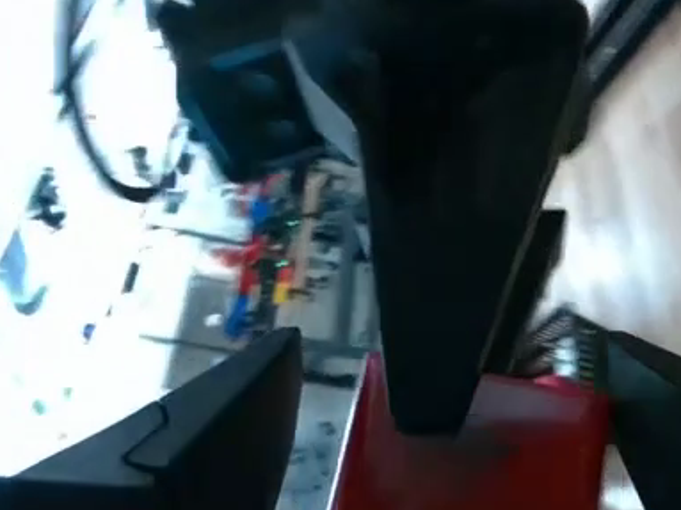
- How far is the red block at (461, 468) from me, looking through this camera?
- It's roughly 0.094 metres from the lens.
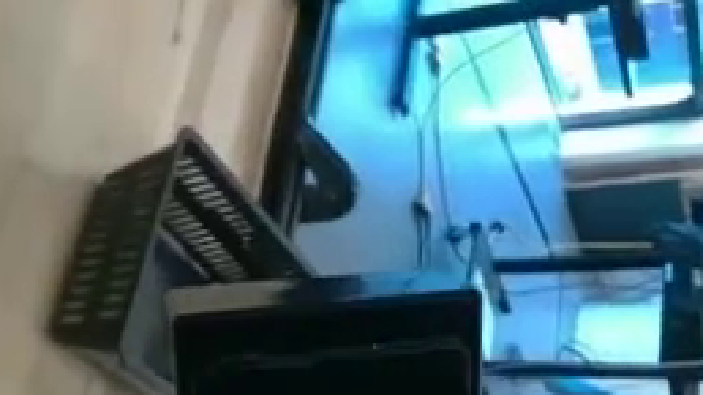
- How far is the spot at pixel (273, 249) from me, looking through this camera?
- It's roughly 0.471 metres from the lens.
